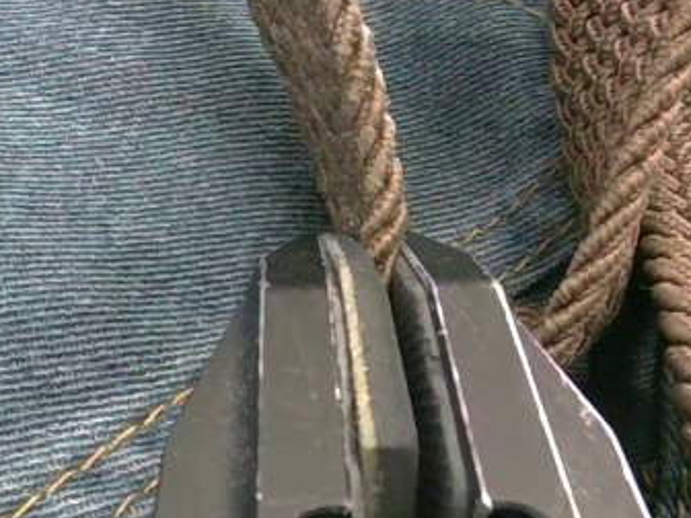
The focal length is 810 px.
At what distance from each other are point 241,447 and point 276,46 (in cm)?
4.8

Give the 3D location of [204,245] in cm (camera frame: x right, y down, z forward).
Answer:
(-1.8, -0.2, 10.1)

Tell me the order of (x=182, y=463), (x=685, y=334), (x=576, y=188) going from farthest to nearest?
1. (x=576, y=188)
2. (x=685, y=334)
3. (x=182, y=463)

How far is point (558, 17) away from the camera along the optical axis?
0.107 metres

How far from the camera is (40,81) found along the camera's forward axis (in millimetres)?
106

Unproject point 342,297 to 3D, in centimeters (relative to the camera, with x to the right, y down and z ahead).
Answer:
(0.0, 0.3, 7.2)

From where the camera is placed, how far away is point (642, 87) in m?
0.088

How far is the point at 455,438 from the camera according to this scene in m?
0.061

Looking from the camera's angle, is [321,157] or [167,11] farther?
[167,11]

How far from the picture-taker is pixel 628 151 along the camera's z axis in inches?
3.39

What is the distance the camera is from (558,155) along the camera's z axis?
115mm

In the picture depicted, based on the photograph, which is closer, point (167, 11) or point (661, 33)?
point (661, 33)

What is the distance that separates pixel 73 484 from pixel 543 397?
0.050 metres

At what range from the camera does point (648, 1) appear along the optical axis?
0.301 feet

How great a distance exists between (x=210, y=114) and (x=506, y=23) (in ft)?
0.156

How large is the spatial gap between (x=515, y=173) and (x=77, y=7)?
0.066 meters

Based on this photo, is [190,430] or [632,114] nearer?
[190,430]

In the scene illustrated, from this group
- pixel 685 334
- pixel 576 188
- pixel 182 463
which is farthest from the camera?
pixel 576 188

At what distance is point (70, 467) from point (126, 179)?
37 mm

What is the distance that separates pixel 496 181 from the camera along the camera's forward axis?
0.376 feet

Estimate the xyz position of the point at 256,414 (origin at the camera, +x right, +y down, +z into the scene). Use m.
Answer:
(-0.007, 0.012, 0.063)

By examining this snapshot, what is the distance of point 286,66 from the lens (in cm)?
9.0
